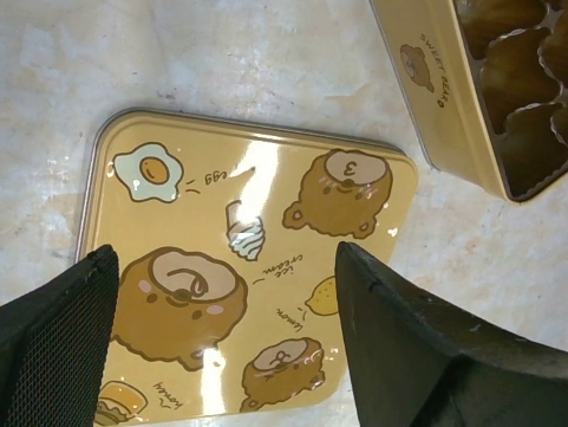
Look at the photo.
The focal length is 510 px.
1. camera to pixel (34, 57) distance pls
Somewhere near 0.203 meters.
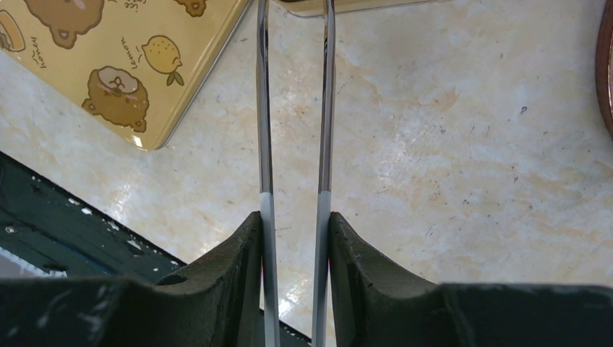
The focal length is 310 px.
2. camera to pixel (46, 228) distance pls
Somewhere near 0.344 meters.
